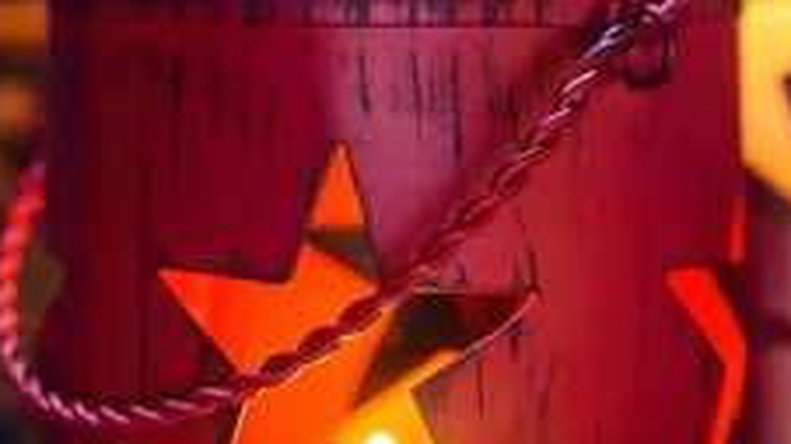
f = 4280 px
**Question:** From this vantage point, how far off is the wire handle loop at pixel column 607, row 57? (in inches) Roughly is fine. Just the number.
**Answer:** 19

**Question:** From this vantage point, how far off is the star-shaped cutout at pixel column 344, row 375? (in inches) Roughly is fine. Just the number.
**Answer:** 19

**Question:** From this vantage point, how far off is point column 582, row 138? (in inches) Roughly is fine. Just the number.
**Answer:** 19

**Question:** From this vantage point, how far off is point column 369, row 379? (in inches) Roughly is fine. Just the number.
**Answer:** 19

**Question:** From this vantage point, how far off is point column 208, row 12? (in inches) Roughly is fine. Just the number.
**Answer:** 19

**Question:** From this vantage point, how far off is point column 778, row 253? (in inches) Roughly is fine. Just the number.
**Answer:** 21

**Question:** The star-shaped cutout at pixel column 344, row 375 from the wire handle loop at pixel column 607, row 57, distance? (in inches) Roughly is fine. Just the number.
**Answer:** 2

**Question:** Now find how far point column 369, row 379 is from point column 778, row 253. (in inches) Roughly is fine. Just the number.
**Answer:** 3

